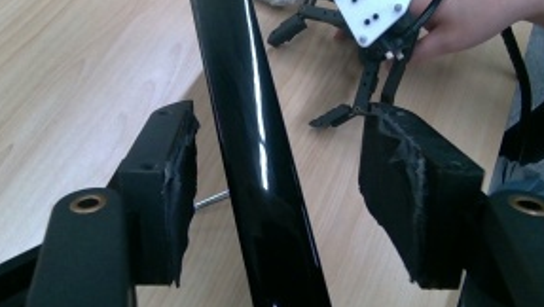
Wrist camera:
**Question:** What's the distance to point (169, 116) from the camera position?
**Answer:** 9.7 centimetres.

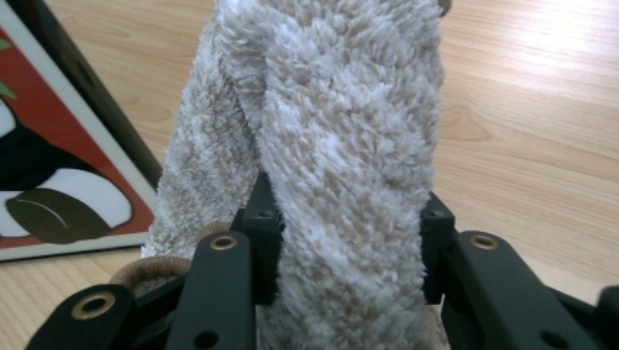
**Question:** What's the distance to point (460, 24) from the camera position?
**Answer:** 22.3 centimetres.

